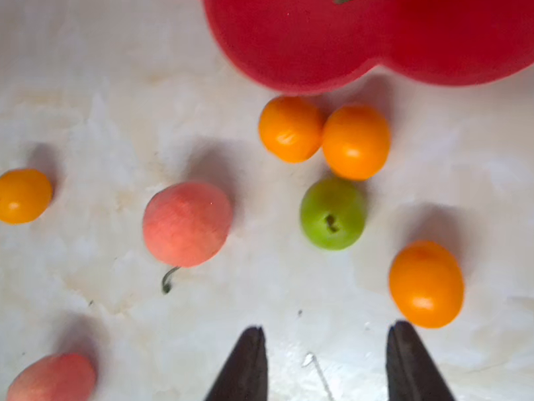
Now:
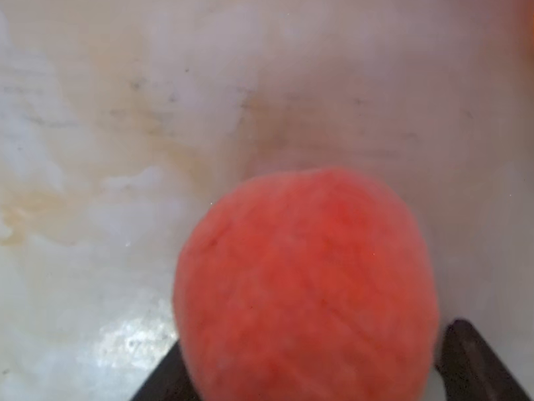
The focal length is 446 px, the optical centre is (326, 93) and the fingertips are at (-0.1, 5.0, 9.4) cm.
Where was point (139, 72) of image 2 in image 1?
[156, 149]
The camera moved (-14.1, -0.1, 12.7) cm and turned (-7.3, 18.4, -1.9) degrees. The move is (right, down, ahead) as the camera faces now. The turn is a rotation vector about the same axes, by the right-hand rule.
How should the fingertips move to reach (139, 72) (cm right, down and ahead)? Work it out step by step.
Same point in image 1: (156, 149)
Lens distortion: small
With the camera's turn undone = (156, 149) rotated by (7.3, -18.4, 1.9) degrees = (-38, 87)
Shift in x = -38 - 139 = -177 px
Pixels from centre = -38 - 326 = -364 px
Depth = (focal length * move right - pixels from centre * move ahead) / shift = (446 * (-14.1) - (-364) * 12.7) / (-177) = (-6288.6 - (-4622.8)) / (-177) = -1665.8 / (-177) = 9.4 cm
Right of the camera = (x - centre x) * depth / focal length = (139 - 326) * 9.4 / 446 = -3.9 cm
Down from the camera = (y - centre y) * depth / focal length = (72 - 93) * 9.4 / 446 = -0.4 cm
Offset = (right, down, depth) - fingertips = (-3.9, -0.4, 9.4) - (-0.1, 5.0, 9.4) = (-3.8, -5.4, 0.0) cm
Between the fingers? no
